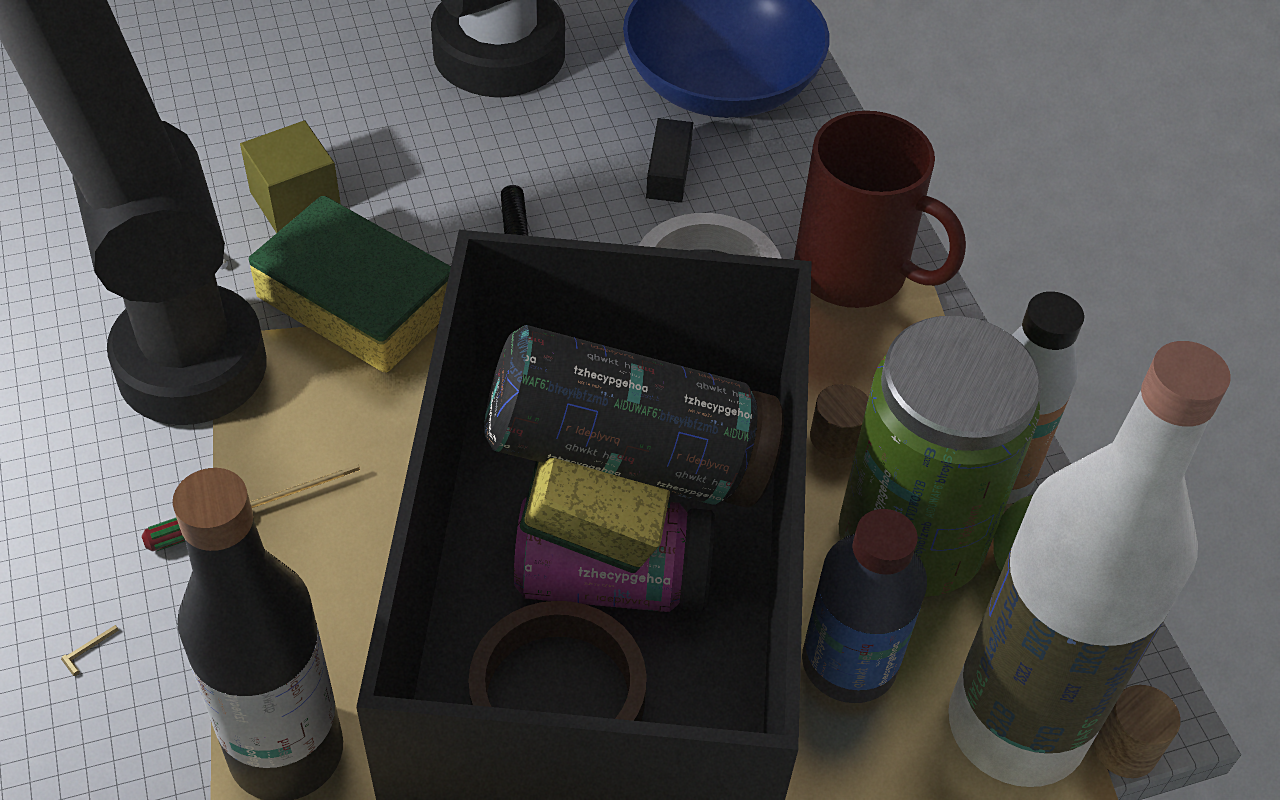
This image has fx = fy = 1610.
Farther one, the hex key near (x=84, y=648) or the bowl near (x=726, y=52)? The bowl.
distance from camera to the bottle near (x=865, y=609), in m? 0.800 metres.
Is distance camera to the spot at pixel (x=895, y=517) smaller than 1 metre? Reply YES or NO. YES.
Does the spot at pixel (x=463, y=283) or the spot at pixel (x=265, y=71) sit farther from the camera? The spot at pixel (x=265, y=71).
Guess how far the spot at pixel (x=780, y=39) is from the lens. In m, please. 1.191 metres.
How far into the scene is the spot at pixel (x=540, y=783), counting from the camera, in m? 0.773 metres.
